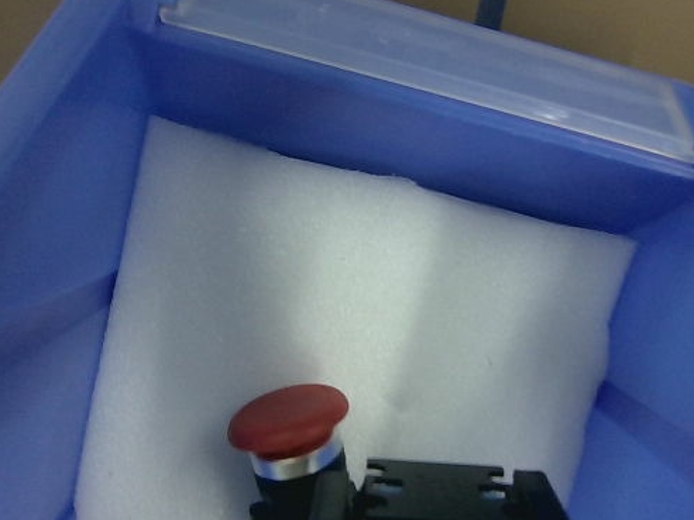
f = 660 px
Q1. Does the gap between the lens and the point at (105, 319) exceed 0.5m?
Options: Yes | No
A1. No

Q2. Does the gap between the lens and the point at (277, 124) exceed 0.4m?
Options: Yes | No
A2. No

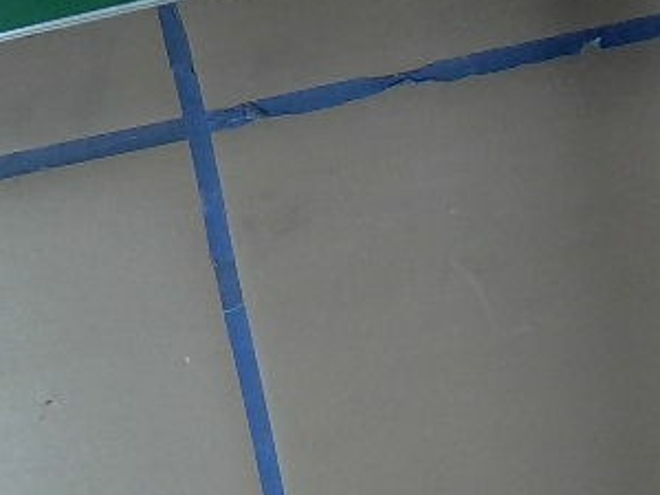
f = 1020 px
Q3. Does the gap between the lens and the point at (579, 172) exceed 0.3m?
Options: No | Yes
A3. Yes

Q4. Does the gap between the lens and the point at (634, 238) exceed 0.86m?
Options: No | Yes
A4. No

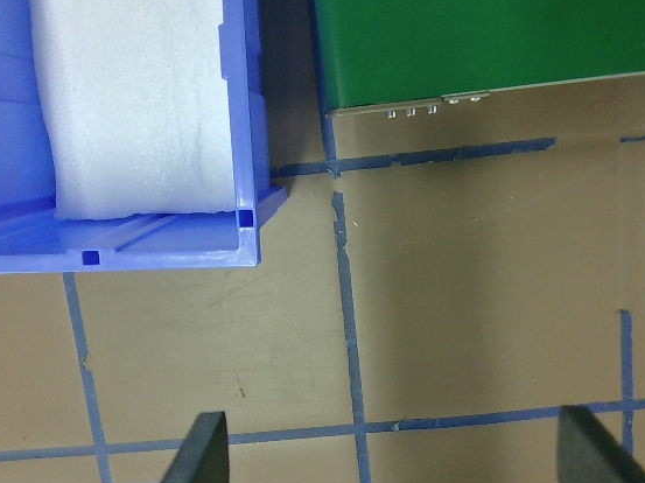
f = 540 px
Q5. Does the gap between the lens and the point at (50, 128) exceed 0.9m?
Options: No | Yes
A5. No

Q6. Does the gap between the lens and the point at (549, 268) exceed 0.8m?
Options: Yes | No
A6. No

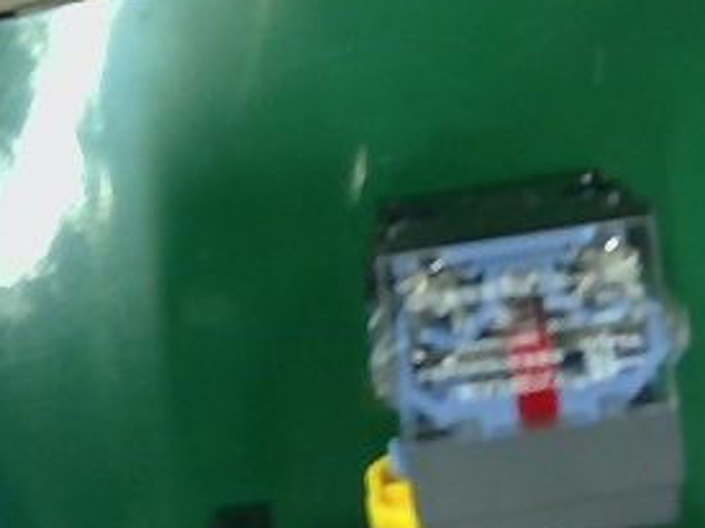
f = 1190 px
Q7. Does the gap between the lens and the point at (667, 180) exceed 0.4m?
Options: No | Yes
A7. No

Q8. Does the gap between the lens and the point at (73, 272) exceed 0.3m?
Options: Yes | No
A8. No

